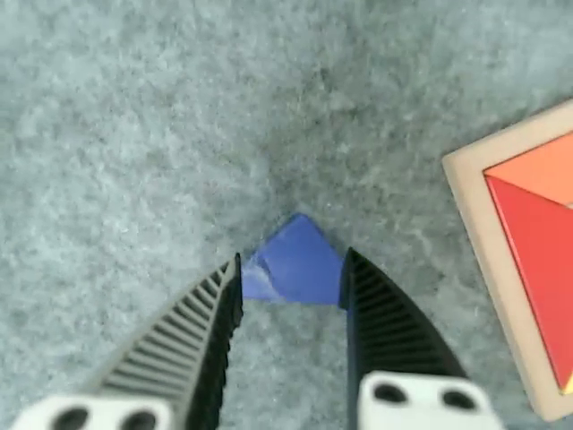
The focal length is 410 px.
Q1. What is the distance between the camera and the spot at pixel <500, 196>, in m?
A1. 0.148 meters.

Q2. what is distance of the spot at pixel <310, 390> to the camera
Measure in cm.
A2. It's 16.3 centimeters away.

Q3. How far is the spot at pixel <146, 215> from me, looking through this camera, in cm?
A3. The camera is 15.1 centimeters from the spot at pixel <146, 215>.

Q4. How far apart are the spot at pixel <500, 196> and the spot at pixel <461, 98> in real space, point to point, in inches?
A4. Looks like 1.5 inches.

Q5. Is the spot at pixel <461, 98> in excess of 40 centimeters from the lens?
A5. No.

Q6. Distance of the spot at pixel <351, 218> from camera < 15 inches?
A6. Yes.

